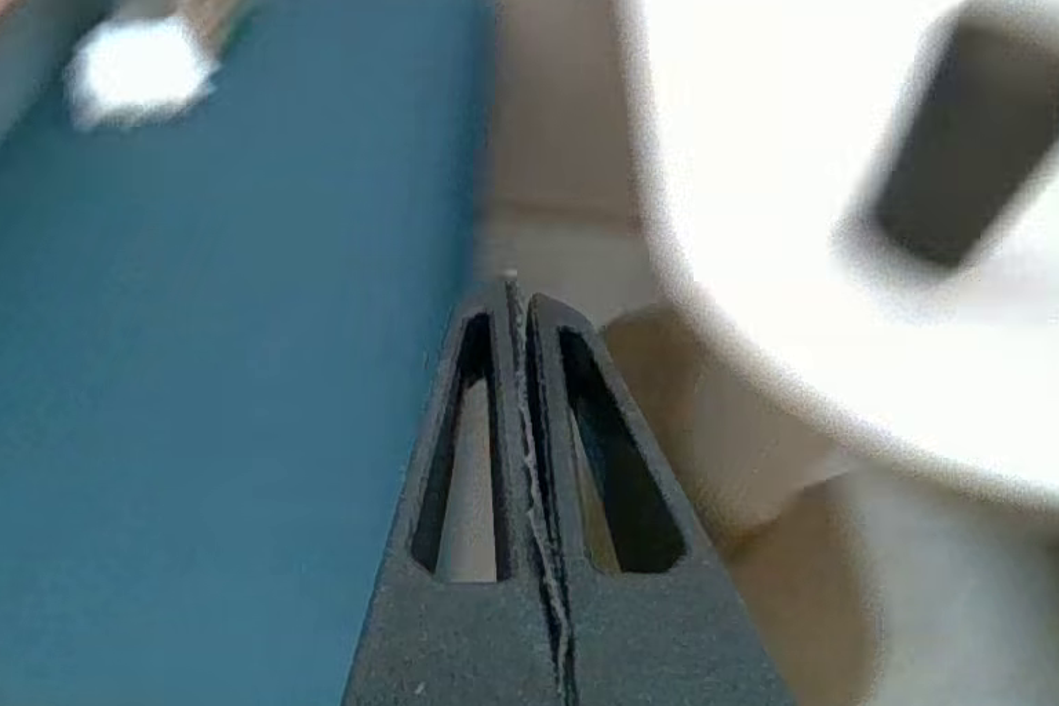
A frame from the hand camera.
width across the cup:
6 centimeters
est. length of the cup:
12 centimeters
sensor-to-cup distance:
41 centimeters
